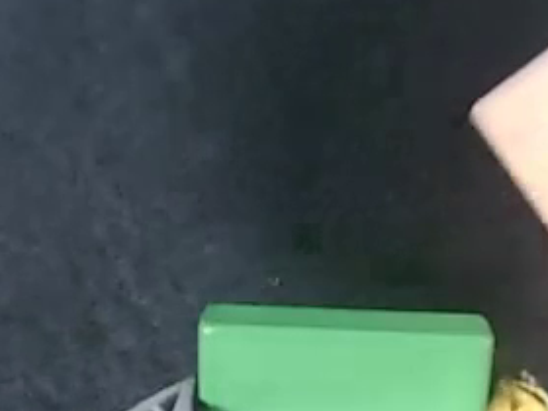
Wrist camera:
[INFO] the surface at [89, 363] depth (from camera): 15.8 cm
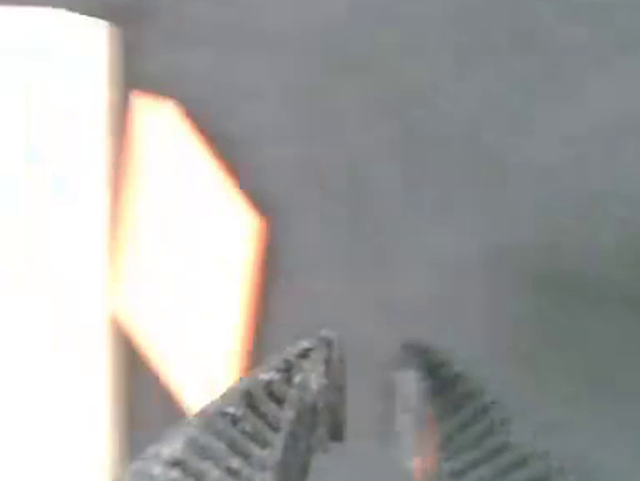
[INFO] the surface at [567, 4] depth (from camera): 17.2 cm
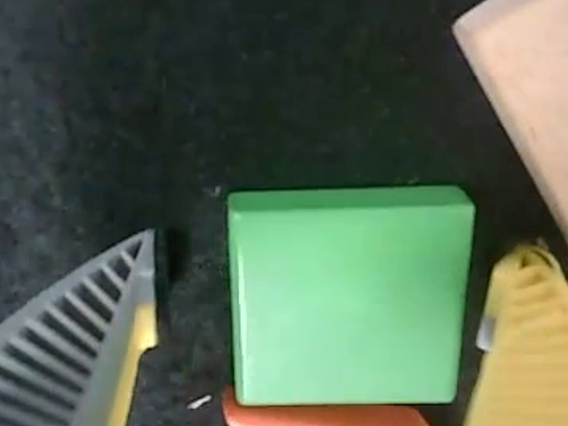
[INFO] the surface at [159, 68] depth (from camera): 10.1 cm
